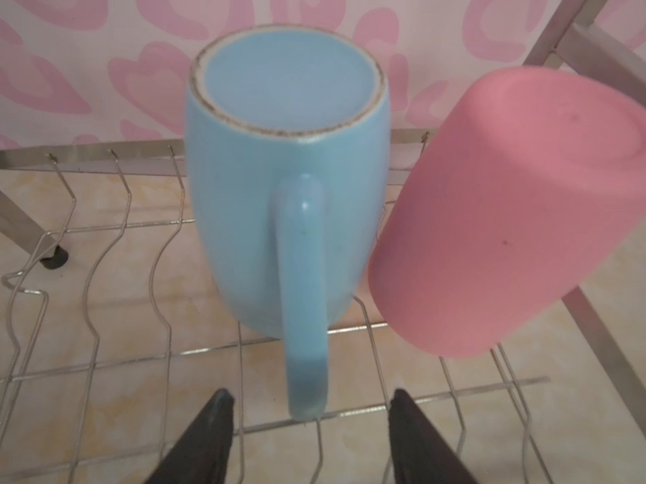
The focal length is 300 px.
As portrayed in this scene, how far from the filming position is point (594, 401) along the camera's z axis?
20.9 centimetres

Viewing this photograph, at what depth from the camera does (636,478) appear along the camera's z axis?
18.9 cm

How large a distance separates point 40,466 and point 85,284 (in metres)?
0.099

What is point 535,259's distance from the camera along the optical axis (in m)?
0.097

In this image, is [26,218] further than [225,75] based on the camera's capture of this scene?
Yes

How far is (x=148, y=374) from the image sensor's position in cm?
18.2

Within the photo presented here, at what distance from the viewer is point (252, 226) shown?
3.57 inches

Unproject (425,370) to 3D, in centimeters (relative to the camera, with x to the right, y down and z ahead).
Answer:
(6.8, 8.1, 20.5)

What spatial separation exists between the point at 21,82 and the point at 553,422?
0.459m

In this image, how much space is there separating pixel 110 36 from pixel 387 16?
20.4 centimetres

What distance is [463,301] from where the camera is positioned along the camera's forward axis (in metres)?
0.120

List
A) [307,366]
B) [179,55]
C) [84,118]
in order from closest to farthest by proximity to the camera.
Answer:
1. [307,366]
2. [179,55]
3. [84,118]

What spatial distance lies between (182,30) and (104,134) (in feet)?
0.436

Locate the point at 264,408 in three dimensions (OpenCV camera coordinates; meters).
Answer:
(-0.036, 0.095, 0.181)

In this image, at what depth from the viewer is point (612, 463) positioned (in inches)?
7.54

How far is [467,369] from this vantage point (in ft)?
0.685

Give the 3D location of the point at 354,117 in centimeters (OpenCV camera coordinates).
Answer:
(0.8, -3.1, 8.0)

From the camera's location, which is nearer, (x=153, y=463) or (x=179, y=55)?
(x=153, y=463)

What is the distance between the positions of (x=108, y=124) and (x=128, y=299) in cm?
16.5

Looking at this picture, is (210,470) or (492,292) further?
(492,292)

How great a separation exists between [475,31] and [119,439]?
347mm

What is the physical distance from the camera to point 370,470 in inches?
6.82

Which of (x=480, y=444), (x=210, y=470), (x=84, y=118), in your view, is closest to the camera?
(x=210, y=470)
